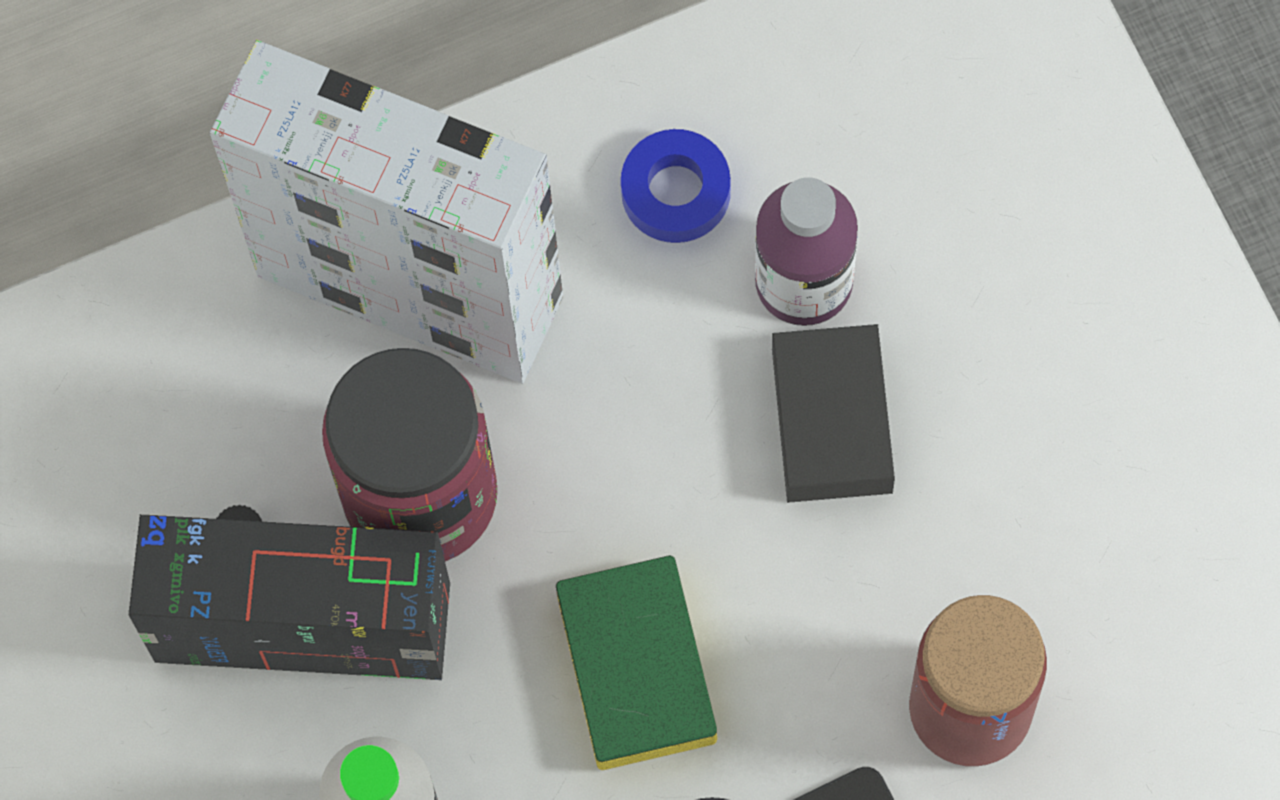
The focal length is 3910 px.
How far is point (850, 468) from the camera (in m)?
2.20
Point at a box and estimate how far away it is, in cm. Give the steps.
Location: (290, 596)
Opposite edges: (131, 587), (448, 606)
Apparent size = √((448 - 131)² + (606 - 587)²) = 318 px
Real size ≈ 17.6 cm
Distance from the camera = focal length · real size / apparent size = 3910 · 17.6 / 318 = 216.4 cm
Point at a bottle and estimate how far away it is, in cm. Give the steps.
Location: (805, 252)
Opposite edges: (756, 249), (855, 253)
Apparent size = √((855 - 756)² + (253 - 249)²) = 99 px
Real size ≈ 5.5 cm
Distance from the camera = focal length · real size / apparent size = 3910 · 5.5 / 99 = 217.2 cm
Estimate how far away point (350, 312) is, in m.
2.26
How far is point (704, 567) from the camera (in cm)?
221.1
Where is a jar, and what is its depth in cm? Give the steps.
Location: (411, 448)
Opposite edges: (388, 349), (423, 530)
Apparent size = √((423 - 388)² + (530 - 349)²) = 184 px
Real size ≈ 10.2 cm
Distance from the camera = focal length · real size / apparent size = 3910 · 10.2 / 184 = 216.8 cm
